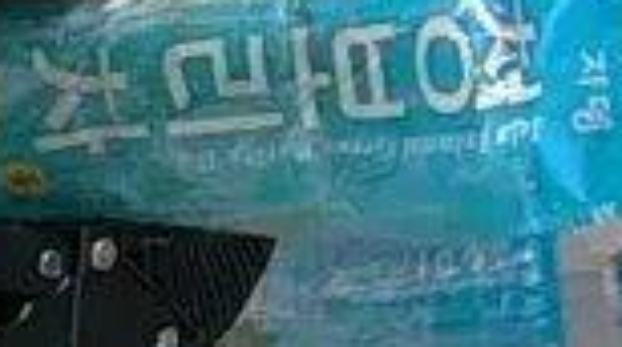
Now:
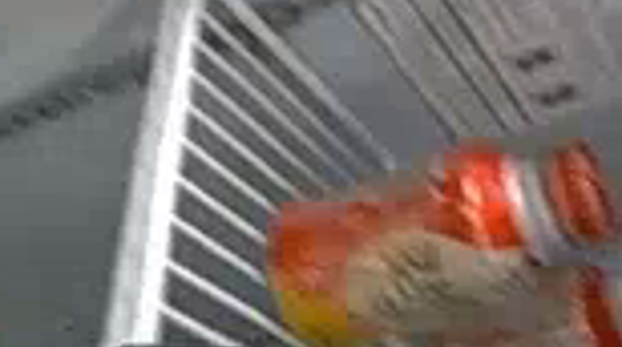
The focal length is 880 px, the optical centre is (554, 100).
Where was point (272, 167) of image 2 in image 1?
out of view
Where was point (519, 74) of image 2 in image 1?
out of view
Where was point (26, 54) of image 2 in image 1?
out of view
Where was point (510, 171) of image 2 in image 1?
out of view
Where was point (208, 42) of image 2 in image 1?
out of view
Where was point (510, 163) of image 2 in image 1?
out of view
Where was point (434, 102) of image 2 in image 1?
out of view
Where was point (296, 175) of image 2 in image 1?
out of view
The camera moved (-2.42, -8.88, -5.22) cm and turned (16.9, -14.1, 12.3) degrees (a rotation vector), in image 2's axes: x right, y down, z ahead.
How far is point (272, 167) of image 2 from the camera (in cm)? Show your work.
Match in image 1: out of view, so can't triangulate
Depth by eye: about 37.9 cm
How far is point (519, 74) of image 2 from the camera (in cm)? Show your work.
Match in image 1: out of view, so can't triangulate
Depth by eye: about 46.9 cm
